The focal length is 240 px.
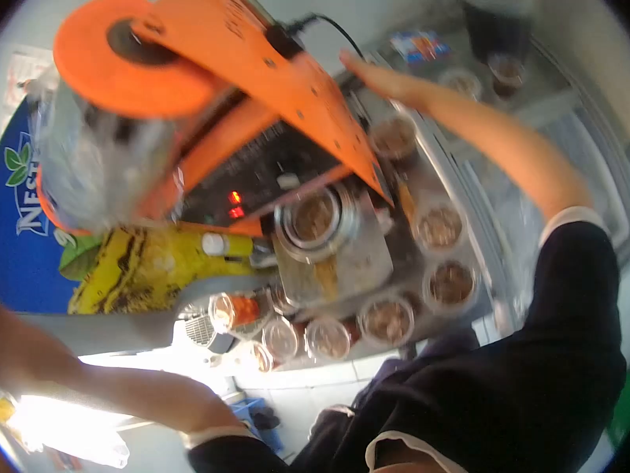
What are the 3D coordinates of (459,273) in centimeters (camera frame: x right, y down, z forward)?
(22.1, 5.6, 32.2)

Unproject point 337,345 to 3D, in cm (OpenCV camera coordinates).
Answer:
(4.1, 20.0, 41.5)

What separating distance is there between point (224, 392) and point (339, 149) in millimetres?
2223

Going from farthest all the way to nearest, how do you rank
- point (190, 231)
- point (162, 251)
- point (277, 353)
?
point (277, 353) > point (190, 231) > point (162, 251)

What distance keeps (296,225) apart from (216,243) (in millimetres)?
131

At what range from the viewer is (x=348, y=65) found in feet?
0.826

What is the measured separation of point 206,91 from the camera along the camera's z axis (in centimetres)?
11.2

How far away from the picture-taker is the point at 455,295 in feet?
1.051

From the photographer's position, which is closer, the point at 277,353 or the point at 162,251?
the point at 162,251

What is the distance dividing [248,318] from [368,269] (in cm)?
34.2

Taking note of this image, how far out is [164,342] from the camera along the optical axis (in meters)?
0.269

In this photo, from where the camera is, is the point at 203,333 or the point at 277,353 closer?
the point at 277,353

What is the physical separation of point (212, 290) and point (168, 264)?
0.321 feet

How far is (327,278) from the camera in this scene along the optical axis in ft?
1.133

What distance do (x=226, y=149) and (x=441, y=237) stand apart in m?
0.324

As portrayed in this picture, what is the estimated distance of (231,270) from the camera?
425 millimetres

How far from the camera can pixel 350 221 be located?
328 millimetres

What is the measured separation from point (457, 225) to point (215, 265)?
0.407m

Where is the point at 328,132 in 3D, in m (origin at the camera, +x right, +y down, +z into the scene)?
(0.013, -0.103, 0.225)

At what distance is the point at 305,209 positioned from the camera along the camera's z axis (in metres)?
0.382

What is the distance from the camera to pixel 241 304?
505mm

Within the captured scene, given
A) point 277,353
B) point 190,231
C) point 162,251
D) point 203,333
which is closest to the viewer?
point 162,251
